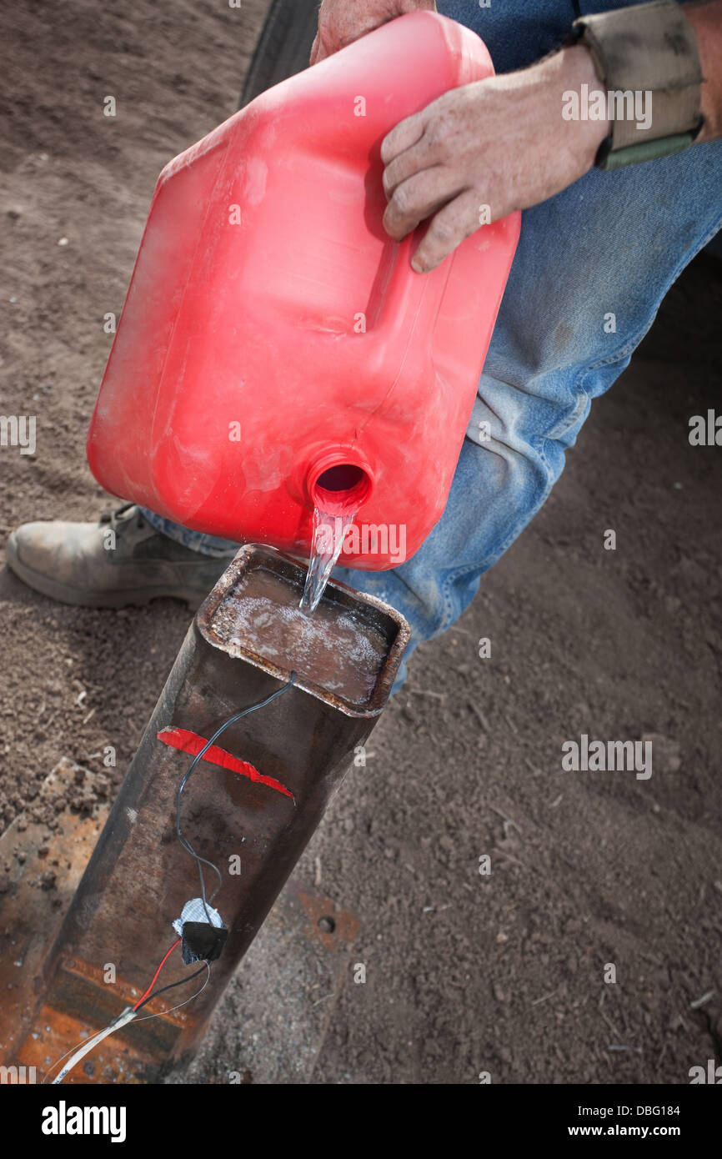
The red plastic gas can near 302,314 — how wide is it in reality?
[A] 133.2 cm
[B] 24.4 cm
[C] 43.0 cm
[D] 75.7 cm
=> B
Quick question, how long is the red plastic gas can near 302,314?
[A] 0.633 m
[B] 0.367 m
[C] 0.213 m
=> B
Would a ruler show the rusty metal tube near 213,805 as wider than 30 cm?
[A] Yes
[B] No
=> B
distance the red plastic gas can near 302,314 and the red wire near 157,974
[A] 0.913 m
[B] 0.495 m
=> B
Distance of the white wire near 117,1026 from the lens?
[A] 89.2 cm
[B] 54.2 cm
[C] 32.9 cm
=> A
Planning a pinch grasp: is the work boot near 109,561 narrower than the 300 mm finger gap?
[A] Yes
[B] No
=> A
